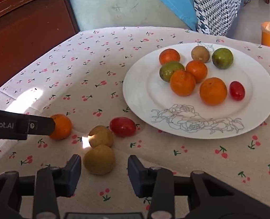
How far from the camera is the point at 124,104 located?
251 millimetres

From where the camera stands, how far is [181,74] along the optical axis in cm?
22.7

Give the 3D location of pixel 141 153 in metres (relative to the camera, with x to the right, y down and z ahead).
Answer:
(0.007, 0.043, 0.190)

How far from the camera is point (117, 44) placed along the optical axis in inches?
15.72

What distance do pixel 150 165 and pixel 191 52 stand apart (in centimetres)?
18.8

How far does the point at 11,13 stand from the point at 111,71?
0.275 m

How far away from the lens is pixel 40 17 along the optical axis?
0.404 m

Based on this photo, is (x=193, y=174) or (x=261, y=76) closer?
(x=193, y=174)

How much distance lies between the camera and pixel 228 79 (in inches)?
9.73

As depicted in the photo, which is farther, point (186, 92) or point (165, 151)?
point (186, 92)

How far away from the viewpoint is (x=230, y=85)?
216 millimetres

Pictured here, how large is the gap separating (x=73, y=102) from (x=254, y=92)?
0.245 metres

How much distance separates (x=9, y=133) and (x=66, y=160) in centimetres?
9.2

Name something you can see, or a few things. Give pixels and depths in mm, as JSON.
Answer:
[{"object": "dark wooden cabinet", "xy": [0, 42], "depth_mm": 335}, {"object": "white plate", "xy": [198, 126], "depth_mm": 189}, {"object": "red tomato", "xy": [123, 126], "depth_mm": 205}]

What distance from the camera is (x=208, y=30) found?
0.437 m

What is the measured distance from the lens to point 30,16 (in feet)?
1.247

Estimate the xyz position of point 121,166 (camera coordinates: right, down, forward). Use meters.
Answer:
(-0.012, 0.055, 0.183)
